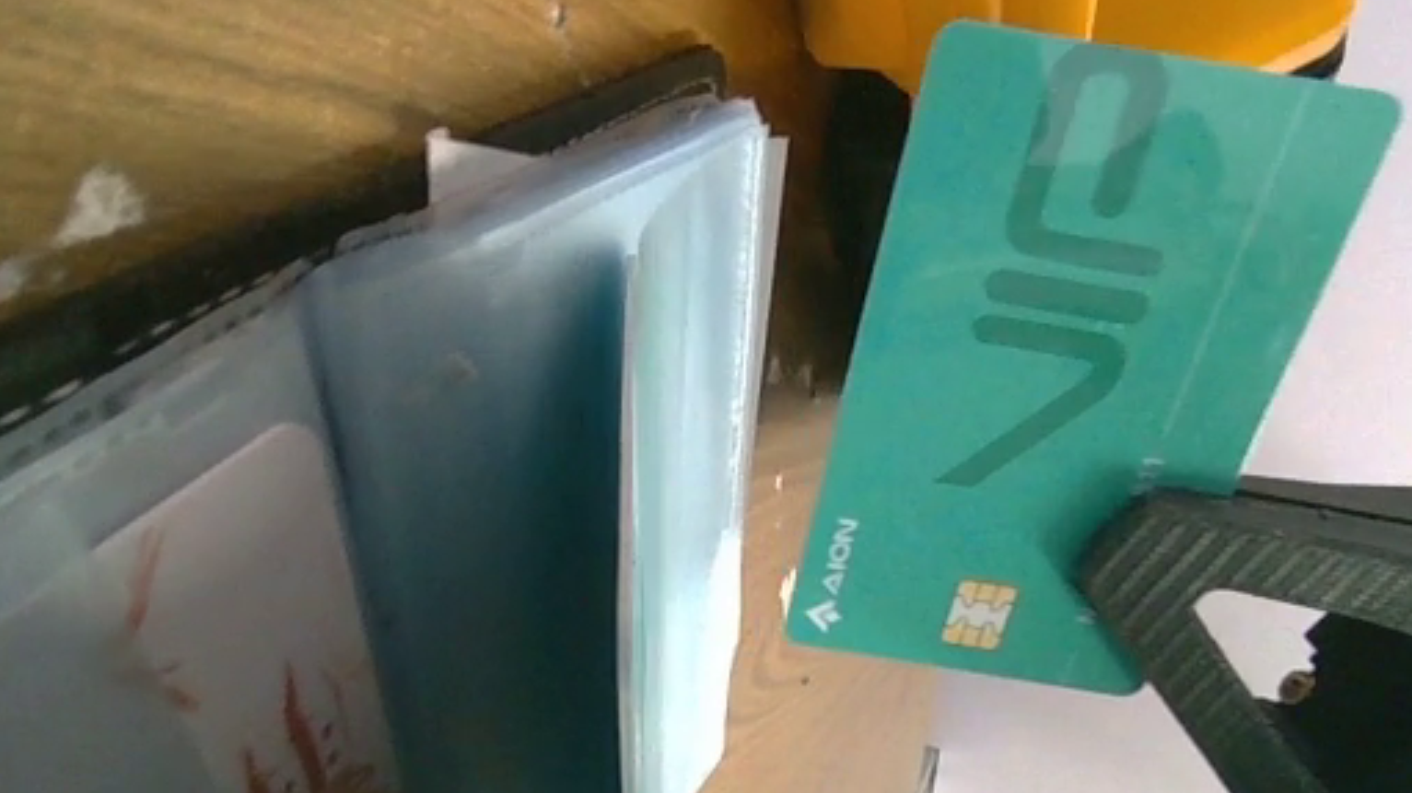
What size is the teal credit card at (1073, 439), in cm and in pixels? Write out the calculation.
Actual size: about 8.4 cm
Endpoints: (1015, 675), (1170, 55)
Size in pixels = sqrt((1170 - 1015)^2 + (675 - 55)^2) = 639 px
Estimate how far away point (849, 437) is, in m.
0.144
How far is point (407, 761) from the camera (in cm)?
9.2
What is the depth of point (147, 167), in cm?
6.3
